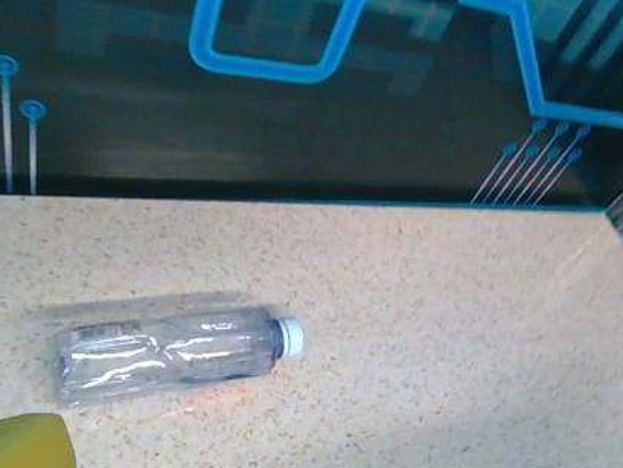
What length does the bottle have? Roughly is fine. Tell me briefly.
About 177 millimeters, I think.
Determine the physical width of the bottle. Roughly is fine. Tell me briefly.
About 52 millimeters across.
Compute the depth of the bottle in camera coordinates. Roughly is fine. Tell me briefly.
The depth is 423 millimeters.
